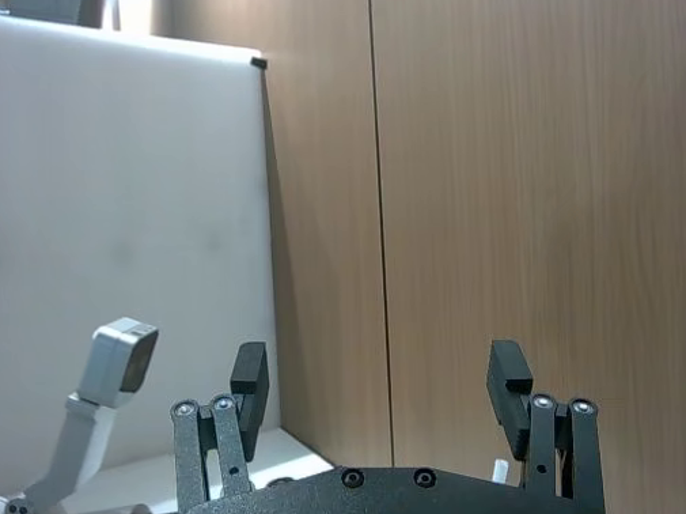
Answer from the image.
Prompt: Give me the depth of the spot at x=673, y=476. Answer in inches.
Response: 14.8 inches.

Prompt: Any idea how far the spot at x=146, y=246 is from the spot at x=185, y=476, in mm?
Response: Just about 750 millimeters.

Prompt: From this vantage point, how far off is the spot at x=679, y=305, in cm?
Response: I'd estimate 36.1 centimeters.

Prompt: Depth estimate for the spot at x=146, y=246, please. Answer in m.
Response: About 0.837 meters.

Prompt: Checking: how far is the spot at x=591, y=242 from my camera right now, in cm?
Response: 41.4 centimeters, roughly.

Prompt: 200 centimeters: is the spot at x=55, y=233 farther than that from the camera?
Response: No.

